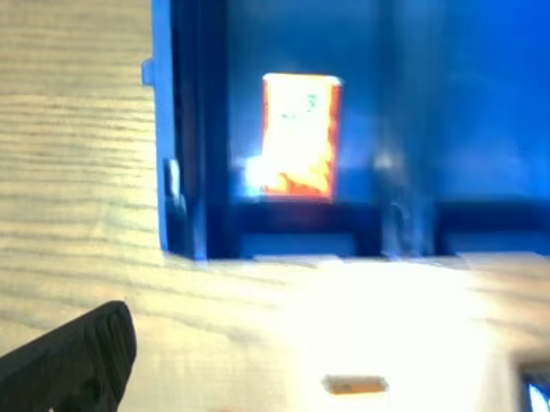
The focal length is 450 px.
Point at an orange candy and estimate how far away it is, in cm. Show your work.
Location: (299, 136)
Edges: (297, 199), (303, 75)
Span in the image = √((303 - 297)² + (199 - 75)²) = 124 px
Actual span ≈ 5.8 cm
Distance = focal length × actual span / span in the image = 450 × 5.8 / 124 = 21.0 cm
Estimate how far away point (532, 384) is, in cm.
24.8
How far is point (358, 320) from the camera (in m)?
0.260
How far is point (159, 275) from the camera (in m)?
0.258
